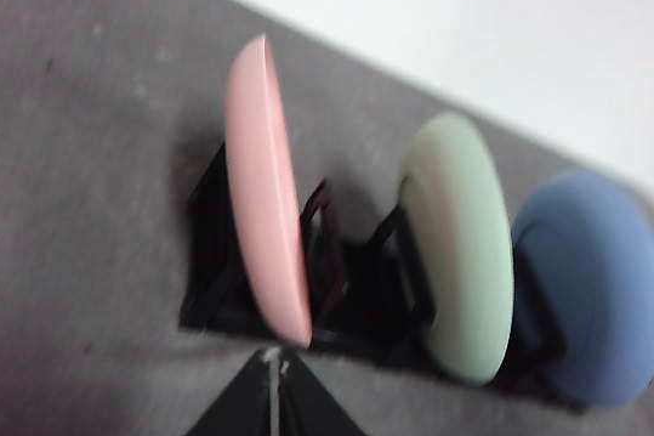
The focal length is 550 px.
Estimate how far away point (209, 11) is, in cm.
65.1
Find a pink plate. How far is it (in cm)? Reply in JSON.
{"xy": [261, 181], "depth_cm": 27.4}
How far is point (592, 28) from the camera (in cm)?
76.5
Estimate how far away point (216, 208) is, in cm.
37.5
